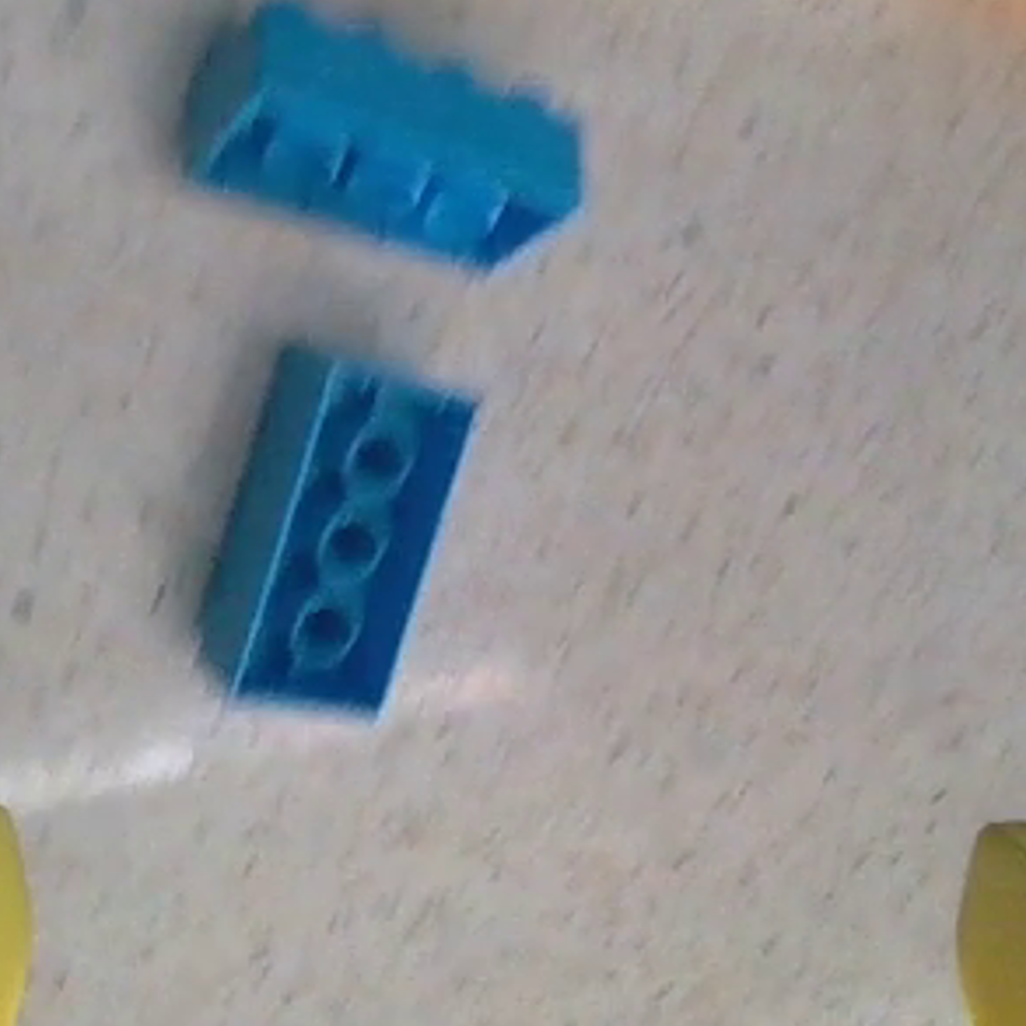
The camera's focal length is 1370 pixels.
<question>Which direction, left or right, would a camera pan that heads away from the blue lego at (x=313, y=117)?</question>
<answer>Right.</answer>
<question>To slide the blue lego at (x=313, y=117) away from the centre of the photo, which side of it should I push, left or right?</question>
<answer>Right.</answer>
